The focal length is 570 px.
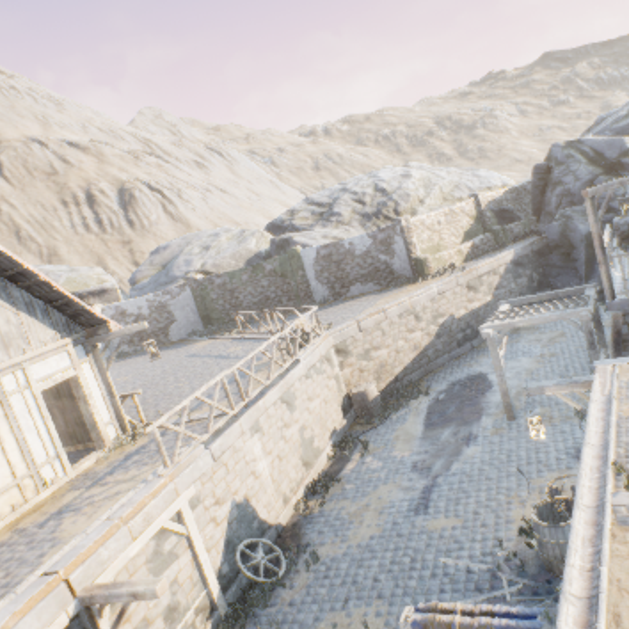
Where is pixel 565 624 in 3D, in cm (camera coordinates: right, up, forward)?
(228, -279, 493)

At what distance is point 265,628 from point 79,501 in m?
4.65

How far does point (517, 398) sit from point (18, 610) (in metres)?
14.7

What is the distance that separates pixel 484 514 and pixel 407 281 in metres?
16.3

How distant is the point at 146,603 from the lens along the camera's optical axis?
10660 millimetres

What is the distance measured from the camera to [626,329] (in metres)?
14.3

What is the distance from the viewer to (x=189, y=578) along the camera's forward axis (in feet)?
38.6

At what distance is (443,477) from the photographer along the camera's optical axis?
15.0m

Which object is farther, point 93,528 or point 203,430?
point 203,430

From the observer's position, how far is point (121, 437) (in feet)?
51.5

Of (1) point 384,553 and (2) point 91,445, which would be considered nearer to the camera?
(1) point 384,553

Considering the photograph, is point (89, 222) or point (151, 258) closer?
point (151, 258)

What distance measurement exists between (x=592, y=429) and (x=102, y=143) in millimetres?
77551

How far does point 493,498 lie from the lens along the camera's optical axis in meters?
13.3

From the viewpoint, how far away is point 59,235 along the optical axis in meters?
57.9

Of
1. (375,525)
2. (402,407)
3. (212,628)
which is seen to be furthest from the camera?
(402,407)

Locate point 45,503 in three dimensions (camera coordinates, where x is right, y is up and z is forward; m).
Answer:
(-5.73, -4.09, 13.07)

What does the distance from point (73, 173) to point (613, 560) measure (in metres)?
70.4

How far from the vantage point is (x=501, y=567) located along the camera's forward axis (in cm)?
1085

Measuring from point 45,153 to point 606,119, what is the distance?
60709mm

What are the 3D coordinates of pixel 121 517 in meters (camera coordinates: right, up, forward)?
(-3.35, -3.61, 10.56)

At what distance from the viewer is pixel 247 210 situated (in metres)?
72.5

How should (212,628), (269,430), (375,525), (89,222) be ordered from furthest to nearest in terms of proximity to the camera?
(89,222) → (269,430) → (375,525) → (212,628)
